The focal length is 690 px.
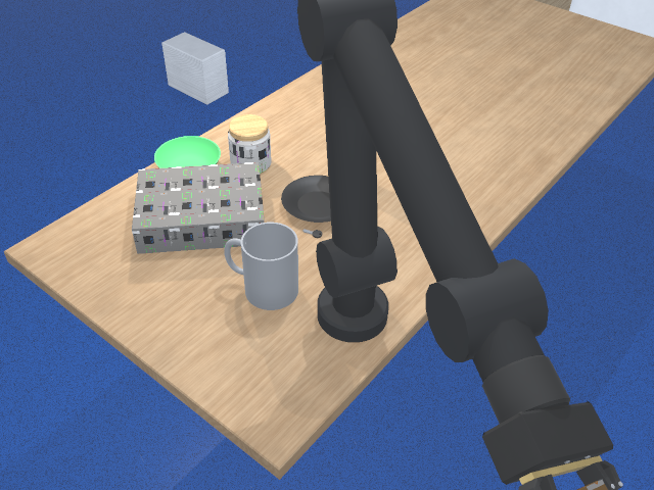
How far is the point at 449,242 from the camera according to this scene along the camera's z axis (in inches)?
28.13

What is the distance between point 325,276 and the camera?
1.029 metres

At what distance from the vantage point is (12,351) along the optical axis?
2004 mm

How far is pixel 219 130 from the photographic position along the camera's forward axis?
1.492 metres

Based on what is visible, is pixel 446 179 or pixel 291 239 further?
pixel 291 239

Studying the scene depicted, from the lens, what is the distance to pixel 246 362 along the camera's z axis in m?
1.042

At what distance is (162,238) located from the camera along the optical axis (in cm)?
118.9

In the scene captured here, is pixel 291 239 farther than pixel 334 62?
Yes

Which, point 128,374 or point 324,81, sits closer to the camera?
point 324,81

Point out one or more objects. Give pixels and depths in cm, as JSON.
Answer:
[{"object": "jar", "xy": [249, 141], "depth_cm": 131.9}, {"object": "mug", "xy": [268, 276], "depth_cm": 106.4}, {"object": "box", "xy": [195, 206], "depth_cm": 121.2}, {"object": "plate", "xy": [308, 198], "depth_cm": 132.2}]

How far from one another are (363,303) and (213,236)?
0.316m

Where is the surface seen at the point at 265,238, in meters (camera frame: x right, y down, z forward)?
(-0.101, -0.011, 1.125)

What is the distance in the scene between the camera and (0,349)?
6.591ft

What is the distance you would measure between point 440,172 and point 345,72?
16.9cm

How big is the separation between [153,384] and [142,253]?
83.2cm

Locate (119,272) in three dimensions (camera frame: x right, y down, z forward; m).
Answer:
(-0.356, 0.046, 1.175)

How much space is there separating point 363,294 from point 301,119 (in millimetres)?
619

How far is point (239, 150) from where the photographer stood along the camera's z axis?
1.333 m
